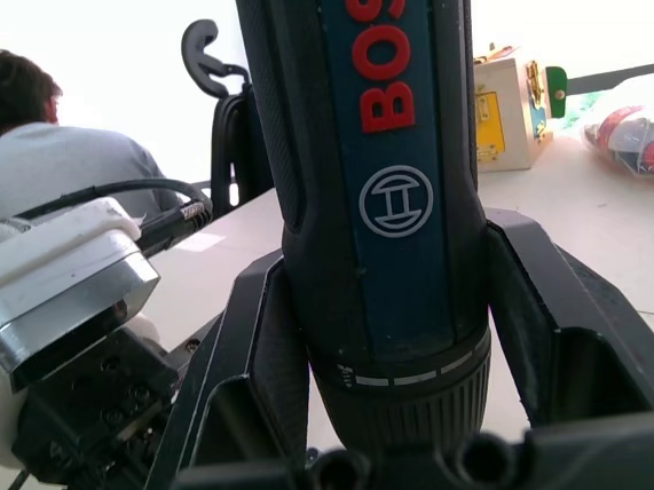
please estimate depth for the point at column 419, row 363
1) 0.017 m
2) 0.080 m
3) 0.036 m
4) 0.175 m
2
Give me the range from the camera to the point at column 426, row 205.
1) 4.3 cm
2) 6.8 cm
2
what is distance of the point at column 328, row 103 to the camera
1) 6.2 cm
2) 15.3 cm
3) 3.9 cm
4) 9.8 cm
1
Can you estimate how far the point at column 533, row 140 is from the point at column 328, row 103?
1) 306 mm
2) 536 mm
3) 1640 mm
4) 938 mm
2
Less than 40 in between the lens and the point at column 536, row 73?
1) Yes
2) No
1
